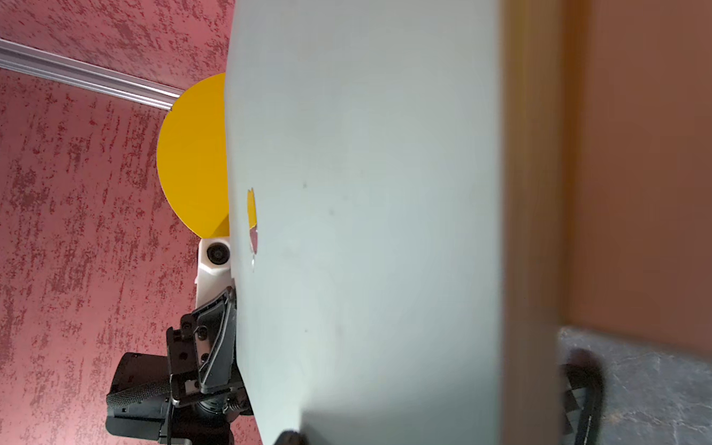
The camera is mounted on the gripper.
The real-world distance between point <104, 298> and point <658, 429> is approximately 83.5 cm.
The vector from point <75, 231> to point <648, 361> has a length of 88.0 cm.
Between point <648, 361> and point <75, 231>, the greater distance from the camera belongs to point <75, 231>.
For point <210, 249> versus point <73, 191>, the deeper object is point <73, 191>.
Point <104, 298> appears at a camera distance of 65.6 cm.
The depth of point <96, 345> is 64.5 cm.
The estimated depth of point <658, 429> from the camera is 36.2 cm.
